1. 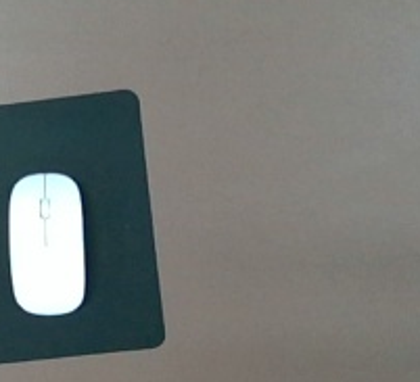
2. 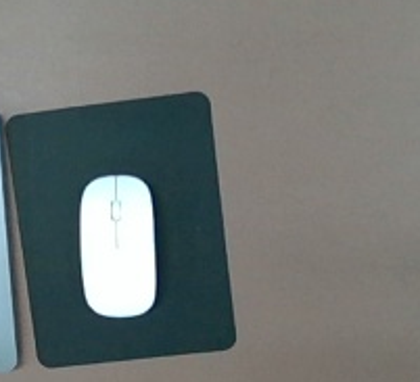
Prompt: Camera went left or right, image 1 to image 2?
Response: Left

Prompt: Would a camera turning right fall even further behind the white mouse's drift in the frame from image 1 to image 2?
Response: No

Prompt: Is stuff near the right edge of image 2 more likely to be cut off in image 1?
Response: No

